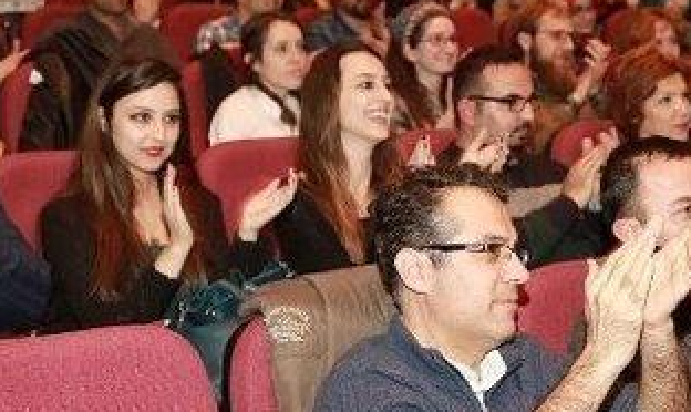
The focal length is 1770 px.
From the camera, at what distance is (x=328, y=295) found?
2824mm

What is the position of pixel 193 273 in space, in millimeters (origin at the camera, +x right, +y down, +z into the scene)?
(-299, 133, 3504)

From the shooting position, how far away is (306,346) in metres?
2.74

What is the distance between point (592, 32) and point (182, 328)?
4493 mm

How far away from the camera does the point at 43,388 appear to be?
8.04ft

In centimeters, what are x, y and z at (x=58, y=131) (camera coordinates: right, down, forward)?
(-83, -21, 513)

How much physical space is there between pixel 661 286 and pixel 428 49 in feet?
9.29

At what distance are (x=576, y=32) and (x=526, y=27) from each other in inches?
43.5

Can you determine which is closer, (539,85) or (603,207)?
(603,207)

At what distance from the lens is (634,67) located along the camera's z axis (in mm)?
4628

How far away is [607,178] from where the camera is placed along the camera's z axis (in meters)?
3.18

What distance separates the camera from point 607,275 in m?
2.39

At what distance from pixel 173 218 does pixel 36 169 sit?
0.71 meters

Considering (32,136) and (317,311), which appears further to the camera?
(32,136)

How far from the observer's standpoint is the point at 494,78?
448 centimetres

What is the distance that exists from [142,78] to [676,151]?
1167mm

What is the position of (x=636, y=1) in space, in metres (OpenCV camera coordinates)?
(1.50, -1.05, 9.03)

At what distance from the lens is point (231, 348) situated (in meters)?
2.68

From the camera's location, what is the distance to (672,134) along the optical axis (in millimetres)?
4590

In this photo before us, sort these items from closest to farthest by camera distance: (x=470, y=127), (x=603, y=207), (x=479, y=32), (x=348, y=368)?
1. (x=348, y=368)
2. (x=603, y=207)
3. (x=470, y=127)
4. (x=479, y=32)

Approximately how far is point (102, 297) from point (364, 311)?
777 mm

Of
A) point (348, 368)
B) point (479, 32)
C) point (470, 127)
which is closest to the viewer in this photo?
point (348, 368)

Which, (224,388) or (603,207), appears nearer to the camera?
(224,388)
